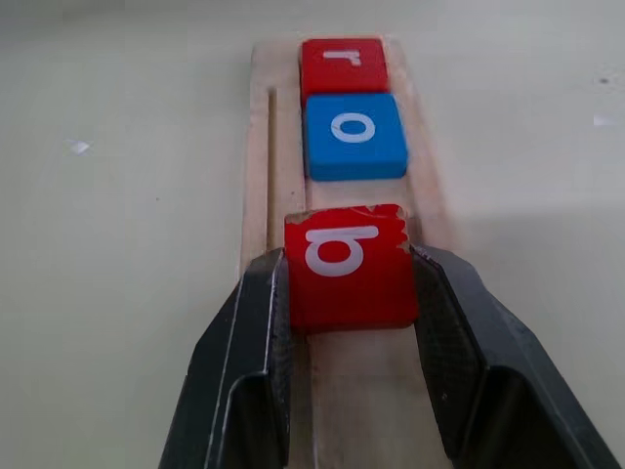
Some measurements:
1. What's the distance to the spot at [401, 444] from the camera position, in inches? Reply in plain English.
Seen from the camera, the spot at [401, 444] lies at a depth of 3.4 inches.
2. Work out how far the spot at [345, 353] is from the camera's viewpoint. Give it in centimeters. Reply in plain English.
The spot at [345, 353] sits 9.8 centimeters from the camera.
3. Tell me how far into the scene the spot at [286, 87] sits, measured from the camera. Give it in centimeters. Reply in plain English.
Along the camera's viewing axis, the spot at [286, 87] is 14.7 centimeters out.
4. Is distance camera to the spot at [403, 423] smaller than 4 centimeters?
no
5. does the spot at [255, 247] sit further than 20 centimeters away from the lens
no
